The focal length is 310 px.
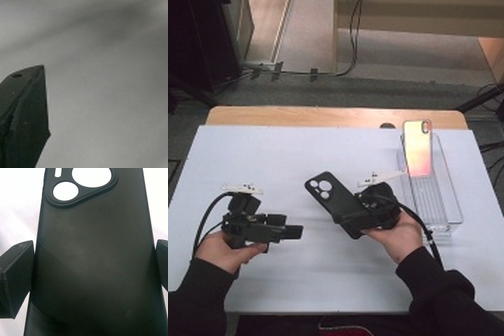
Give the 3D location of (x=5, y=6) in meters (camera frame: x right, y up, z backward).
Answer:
(-0.051, 0.051, -0.208)

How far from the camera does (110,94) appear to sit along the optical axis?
22.1cm

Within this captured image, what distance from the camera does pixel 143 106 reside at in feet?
0.759

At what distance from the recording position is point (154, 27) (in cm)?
27.2

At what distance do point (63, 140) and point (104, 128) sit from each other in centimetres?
3.1

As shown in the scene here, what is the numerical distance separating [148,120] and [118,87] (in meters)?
0.033

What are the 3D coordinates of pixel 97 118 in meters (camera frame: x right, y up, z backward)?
(0.010, -0.023, -0.208)

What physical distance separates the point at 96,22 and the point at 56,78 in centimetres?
6.4

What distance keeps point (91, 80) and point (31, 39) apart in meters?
0.049

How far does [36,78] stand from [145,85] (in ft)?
0.533

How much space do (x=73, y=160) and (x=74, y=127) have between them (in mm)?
21

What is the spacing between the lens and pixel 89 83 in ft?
0.709

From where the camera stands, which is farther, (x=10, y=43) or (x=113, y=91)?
(x=113, y=91)

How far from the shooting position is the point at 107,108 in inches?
8.48

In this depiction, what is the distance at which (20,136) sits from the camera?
7.8cm

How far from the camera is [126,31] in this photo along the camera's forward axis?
253mm

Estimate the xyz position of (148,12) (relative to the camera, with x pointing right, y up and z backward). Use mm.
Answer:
(59, 65, -277)

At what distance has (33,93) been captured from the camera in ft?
0.286

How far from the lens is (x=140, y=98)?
0.233 meters
